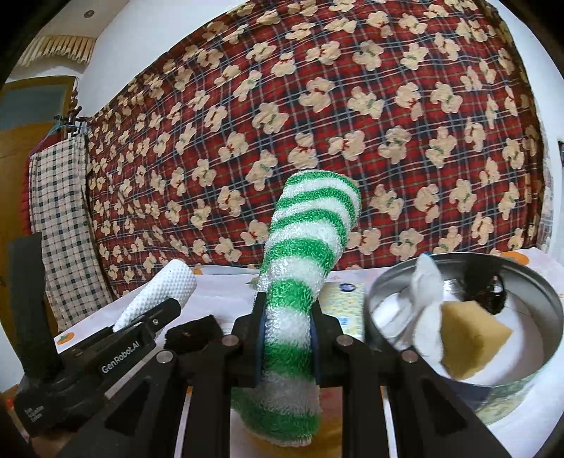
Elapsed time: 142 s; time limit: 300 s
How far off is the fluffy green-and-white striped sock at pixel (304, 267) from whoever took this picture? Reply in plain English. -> The camera's distance to the fluffy green-and-white striped sock at pixel (304, 267) comes out to 11.0 cm.
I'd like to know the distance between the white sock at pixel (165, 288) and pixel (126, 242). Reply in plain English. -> A straight line from the white sock at pixel (165, 288) to pixel (126, 242) would be 80.3 cm long.
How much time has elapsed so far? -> 142 seconds have elapsed so far.
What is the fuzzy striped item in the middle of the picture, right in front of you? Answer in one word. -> Sock
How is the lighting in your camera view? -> Bright and clear
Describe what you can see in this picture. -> Black gripper fingers are in front of a fluffy green-and-white striped sock, with a round container holding a few items on the right, a pale patterned cover underneath and a dark red bear-print blanket behind.
